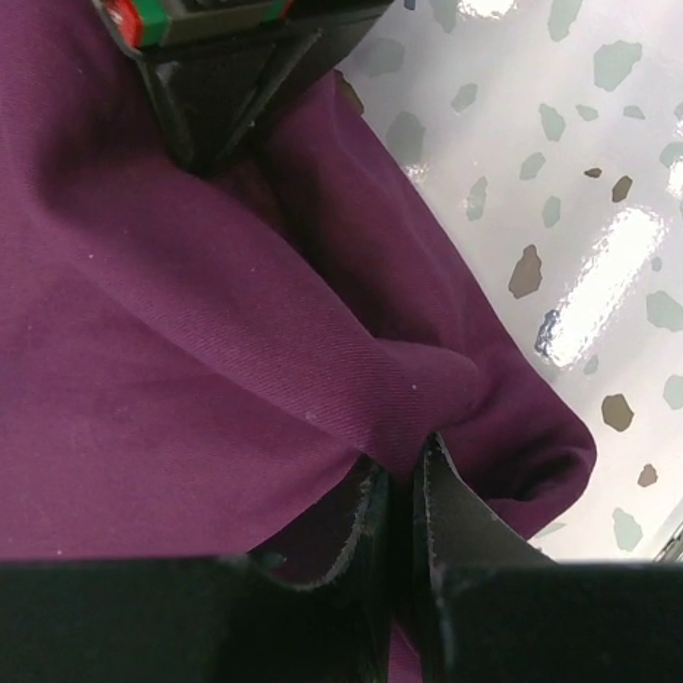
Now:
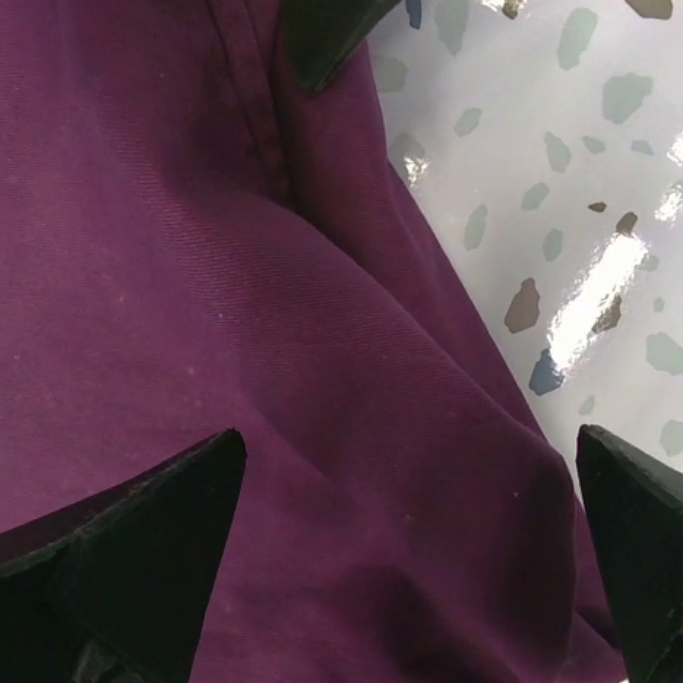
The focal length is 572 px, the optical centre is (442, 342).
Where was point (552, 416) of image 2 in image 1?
[557, 375]
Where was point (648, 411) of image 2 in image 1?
[651, 367]
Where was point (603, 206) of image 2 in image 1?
[598, 172]
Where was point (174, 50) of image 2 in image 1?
moved
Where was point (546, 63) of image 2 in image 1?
[537, 36]
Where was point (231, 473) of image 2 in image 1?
on the gripper
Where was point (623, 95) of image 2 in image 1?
[614, 63]
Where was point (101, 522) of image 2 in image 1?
on the gripper
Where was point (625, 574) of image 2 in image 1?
on the gripper
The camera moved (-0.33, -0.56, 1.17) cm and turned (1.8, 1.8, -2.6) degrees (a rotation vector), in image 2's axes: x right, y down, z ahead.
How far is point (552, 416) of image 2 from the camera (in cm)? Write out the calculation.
Match in image 1: (557, 375)
Lens distortion: small
Without the rotation = (557, 375) rotated by (-1.8, -1.8, 2.6) degrees = (537, 398)
Parallax in y = 398 - 416 = -18 px
Pixels from centre = 398 - 342 = 56 px
Depth = (focal length * move down - pixels from centre * move ahead) / parallax = (572 * (-0.56) - 56 * 1.17) / (-18) = (-320.32 - 65.52) / (-18) = -385.84 / (-18) = 21.4 cm
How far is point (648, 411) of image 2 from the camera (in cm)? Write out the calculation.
Match in image 1: (651, 367)
Lens distortion: small
Without the rotation = (651, 367) rotated by (-1.8, -1.8, 2.6) degrees = (630, 394)
Parallax in x = 630 - 648 = -18 px
Pixels from centre = 630 - 442 = 188 px
Depth = (focal length * move right - pixels from centre * move ahead) / parallax = (572 * (-0.33) - 188 * 1.17) / (-18) = (-188.76 - 219.96) / (-18) = -408.72 / (-18) = 22.7 cm
